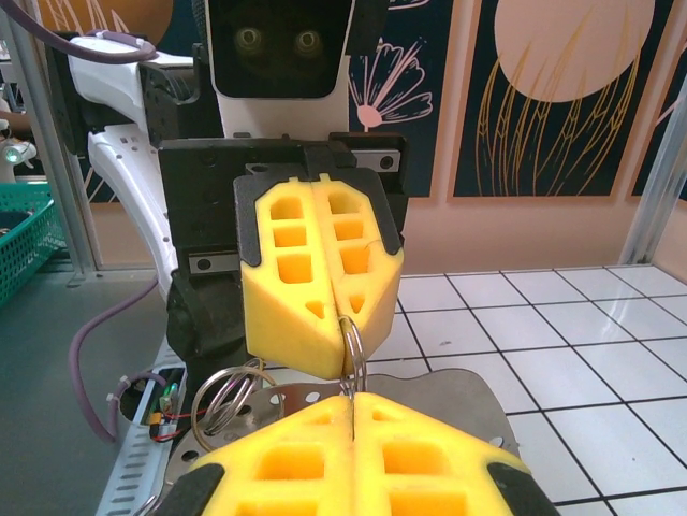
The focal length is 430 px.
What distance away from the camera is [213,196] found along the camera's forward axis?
0.162 m

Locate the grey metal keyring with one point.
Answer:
[359, 366]

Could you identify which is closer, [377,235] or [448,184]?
[377,235]

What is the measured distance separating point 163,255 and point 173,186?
26.6 cm

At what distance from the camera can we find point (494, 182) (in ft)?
2.435

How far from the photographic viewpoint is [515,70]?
66.3 centimetres

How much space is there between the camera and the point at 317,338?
11.3 centimetres

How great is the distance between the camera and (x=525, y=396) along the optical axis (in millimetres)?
473

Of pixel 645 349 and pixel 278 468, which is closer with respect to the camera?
pixel 278 468

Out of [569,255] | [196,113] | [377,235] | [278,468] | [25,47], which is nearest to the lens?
[278,468]

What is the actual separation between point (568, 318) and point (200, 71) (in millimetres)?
582

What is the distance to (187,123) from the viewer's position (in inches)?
10.23

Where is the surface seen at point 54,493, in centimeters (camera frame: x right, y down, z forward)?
(-24.6, 19.7, 35.8)

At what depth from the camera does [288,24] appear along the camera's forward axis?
0.427 feet

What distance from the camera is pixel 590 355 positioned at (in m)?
0.539

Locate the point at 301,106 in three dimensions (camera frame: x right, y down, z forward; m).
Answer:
(-0.017, -0.062, 0.169)

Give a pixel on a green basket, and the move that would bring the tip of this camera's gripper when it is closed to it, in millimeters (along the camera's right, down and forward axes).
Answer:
[22, 232], offset (-465, -77, 511)

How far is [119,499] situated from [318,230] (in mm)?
355
